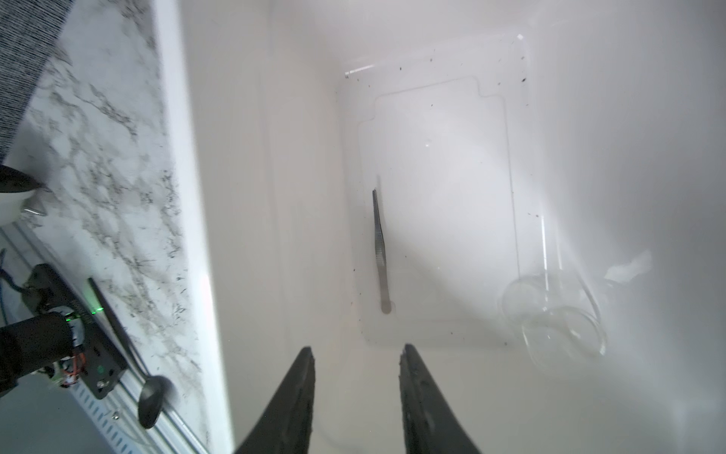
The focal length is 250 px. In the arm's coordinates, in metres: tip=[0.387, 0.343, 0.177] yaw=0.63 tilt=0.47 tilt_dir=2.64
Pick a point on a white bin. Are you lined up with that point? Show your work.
White bin: at (528, 123)
Where the gripper would land: (385, 262)
Gap right in the image ≈ 0.127 m
Gap up in the image ≈ 0.122 m
Image right, in the arm's axes = (cos(yaw), sin(yaw)) = (cos(0.63), sin(0.63)) = (0.808, 0.589)
Image up, in the arm's axes = (-sin(yaw), cos(yaw)) = (-0.589, 0.808)
Move = gap right * image right + gap up * image up = 0.127 * (0.808, 0.589) + 0.122 * (-0.589, 0.808) = (0.031, 0.173) m
Goal = tip + move = (0.387, 0.343) + (0.031, 0.173) = (0.418, 0.516) m
Length of the move = sqrt(0.031^2 + 0.173^2) = 0.176 m
Lined up (within 0.02 m)? 0.176 >= 0.02, so no
